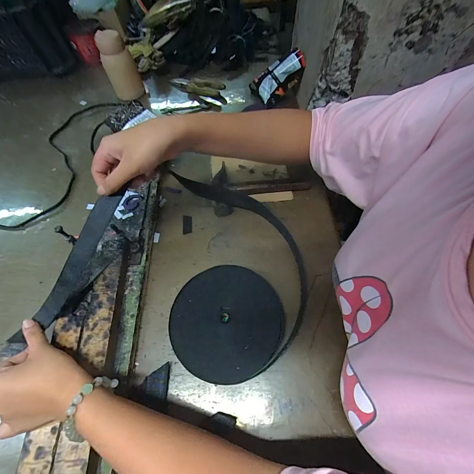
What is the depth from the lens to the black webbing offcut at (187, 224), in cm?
44.8
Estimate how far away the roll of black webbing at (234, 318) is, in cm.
35.3
